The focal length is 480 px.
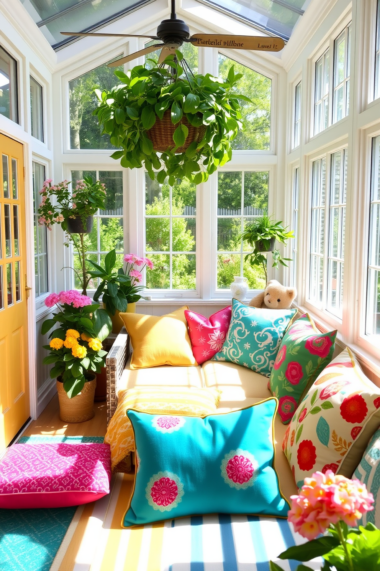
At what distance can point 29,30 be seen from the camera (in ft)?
11.6

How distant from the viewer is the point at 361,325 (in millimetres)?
2633

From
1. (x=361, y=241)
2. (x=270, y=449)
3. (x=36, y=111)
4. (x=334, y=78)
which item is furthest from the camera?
(x=36, y=111)

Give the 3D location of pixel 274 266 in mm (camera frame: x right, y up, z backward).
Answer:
(703, 160, -3988)

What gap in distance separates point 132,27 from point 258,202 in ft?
6.46

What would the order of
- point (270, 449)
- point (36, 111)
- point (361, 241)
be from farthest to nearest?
point (36, 111) → point (361, 241) → point (270, 449)

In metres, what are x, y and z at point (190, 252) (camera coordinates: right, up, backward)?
(0.00, 0.32, -4.65)

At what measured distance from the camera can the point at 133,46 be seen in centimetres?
445

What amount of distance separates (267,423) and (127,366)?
1.93m

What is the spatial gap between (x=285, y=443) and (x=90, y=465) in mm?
867

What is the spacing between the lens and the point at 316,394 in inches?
80.7

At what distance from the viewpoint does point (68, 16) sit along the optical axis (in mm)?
3842

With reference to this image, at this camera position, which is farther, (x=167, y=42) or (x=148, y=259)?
(x=148, y=259)

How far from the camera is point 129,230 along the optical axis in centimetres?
457

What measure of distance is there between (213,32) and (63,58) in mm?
1411

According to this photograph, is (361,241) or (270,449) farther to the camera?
(361,241)

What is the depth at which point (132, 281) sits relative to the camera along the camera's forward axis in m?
4.42

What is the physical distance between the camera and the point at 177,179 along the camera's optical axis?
4.60 metres

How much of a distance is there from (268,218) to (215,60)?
163 cm

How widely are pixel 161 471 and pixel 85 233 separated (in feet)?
9.78

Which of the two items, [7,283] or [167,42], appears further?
[7,283]

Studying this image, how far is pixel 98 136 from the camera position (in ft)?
14.8

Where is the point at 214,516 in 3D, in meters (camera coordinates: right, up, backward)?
(0.09, -0.84, -1.75)
